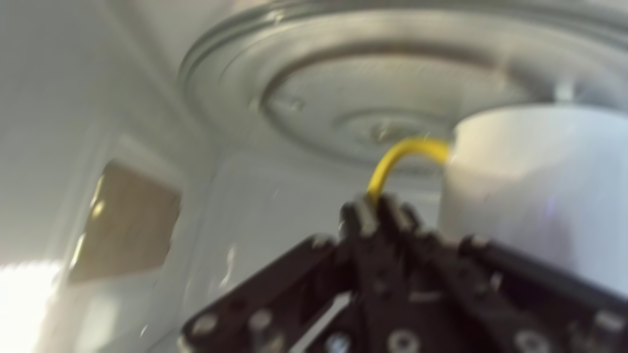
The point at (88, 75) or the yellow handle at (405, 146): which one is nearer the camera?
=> The point at (88, 75)
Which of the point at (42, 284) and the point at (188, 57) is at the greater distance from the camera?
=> The point at (188, 57)
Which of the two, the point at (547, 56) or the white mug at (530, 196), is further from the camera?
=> The white mug at (530, 196)
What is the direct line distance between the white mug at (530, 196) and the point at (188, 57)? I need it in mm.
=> 156 mm
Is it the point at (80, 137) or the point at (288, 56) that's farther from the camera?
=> The point at (288, 56)
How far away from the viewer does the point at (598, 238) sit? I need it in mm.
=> 128 mm
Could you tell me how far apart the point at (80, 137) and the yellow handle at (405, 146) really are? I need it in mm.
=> 147 mm
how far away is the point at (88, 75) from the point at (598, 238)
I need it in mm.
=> 199 mm
